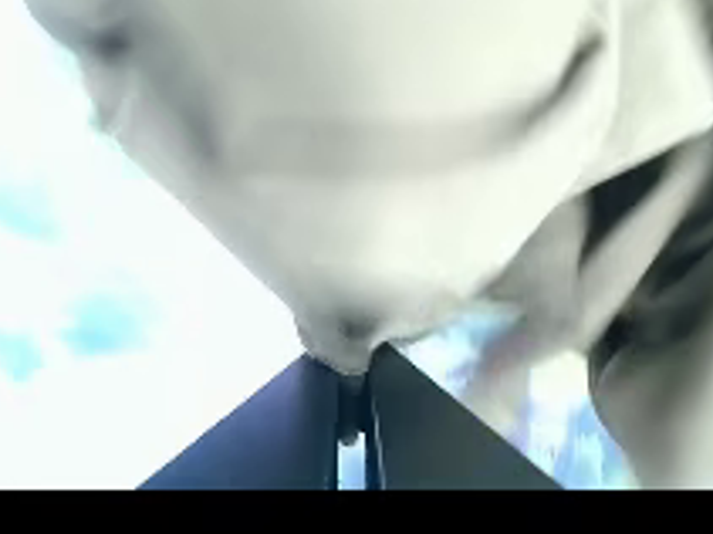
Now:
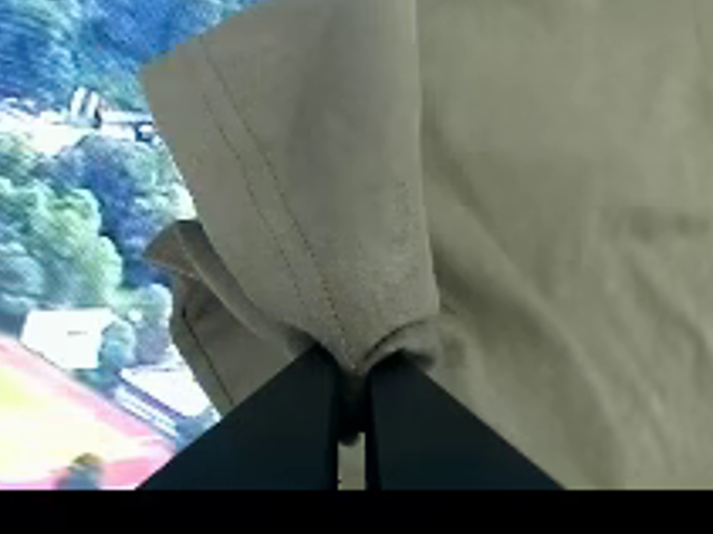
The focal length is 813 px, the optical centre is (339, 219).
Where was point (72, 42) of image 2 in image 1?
out of view
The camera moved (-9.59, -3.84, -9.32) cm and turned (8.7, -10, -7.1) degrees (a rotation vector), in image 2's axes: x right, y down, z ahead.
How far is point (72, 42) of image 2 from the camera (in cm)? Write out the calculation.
Same point in image 1: out of view, so can't triangulate
Depth by eye ≈ 25.0 cm
